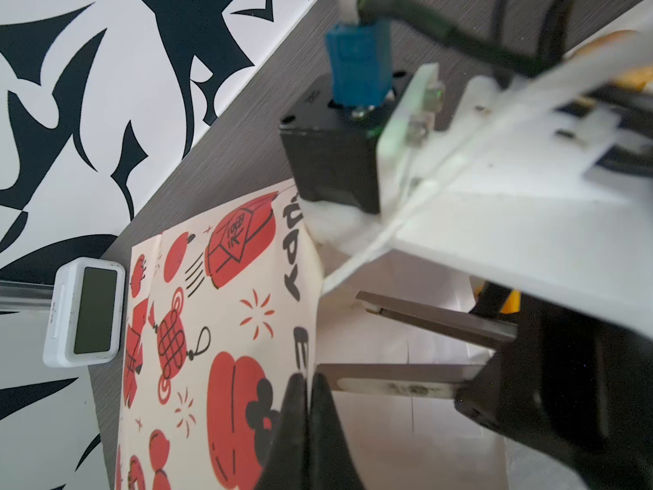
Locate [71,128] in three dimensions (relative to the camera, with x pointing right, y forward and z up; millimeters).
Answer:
(-349, 355, 149)

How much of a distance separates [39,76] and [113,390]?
0.39 m

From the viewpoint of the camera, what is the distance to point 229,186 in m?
0.39

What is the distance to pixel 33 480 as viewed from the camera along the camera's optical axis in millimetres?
362

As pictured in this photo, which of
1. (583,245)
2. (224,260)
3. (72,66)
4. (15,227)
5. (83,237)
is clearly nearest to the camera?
(583,245)

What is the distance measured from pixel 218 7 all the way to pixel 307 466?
1.571ft

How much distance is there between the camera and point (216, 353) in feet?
0.44

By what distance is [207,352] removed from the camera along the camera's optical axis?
5.46 inches

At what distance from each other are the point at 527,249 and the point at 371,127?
45 mm

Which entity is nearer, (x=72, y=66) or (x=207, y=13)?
(x=72, y=66)

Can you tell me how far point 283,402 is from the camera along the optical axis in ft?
0.27

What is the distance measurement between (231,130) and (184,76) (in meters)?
0.10

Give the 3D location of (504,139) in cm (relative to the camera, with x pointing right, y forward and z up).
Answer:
(4.3, 7.2, 2.4)

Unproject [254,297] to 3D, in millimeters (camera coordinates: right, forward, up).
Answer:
(-32, 123, -21)

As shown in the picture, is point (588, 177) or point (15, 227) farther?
point (15, 227)

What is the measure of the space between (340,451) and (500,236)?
0.195 feet

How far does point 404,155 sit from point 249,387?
97 millimetres

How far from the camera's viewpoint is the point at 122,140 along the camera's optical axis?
0.40 metres

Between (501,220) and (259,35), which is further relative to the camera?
(259,35)

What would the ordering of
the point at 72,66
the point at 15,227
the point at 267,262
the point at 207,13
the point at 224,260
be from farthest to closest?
the point at 15,227
the point at 207,13
the point at 72,66
the point at 224,260
the point at 267,262

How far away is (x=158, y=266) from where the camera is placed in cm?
20.4

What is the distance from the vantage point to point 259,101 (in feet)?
1.31

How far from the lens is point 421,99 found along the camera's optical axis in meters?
0.08
